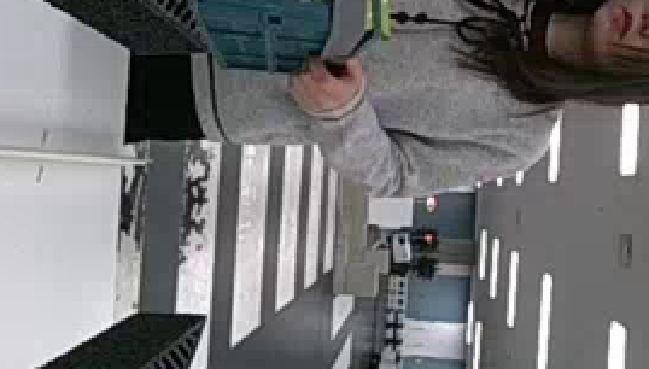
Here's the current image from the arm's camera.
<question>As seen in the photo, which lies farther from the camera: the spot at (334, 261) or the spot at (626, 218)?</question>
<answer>spot at (334, 261)</answer>
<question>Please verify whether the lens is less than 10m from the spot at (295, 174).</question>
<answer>Yep</answer>
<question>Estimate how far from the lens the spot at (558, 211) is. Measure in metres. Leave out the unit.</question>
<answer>5.8</answer>
